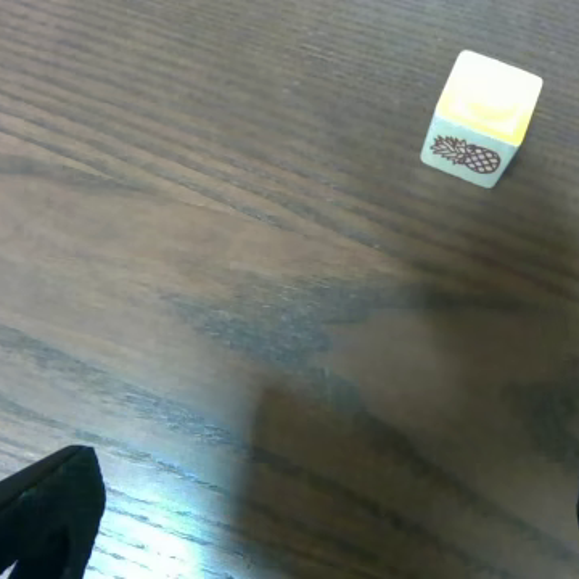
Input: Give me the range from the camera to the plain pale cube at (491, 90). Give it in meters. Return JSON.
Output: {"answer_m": 0.171}
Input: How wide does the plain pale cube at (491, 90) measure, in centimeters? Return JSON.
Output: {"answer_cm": 3.0}
